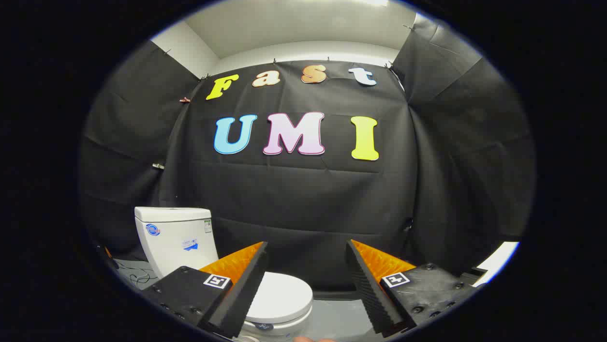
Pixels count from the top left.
**Of the two, the point at (234, 232) and the point at (236, 115), which is closest to the camera?**
the point at (234, 232)

**ok so the point at (294, 237) and the point at (264, 158), which one is further away from the camera in this shot**
the point at (264, 158)

**From this vantage point, how far off is the point at (362, 177)?**
82.8 centimeters

**what is distance between the point at (236, 115) and the point at (234, 232)**
94.6 centimeters

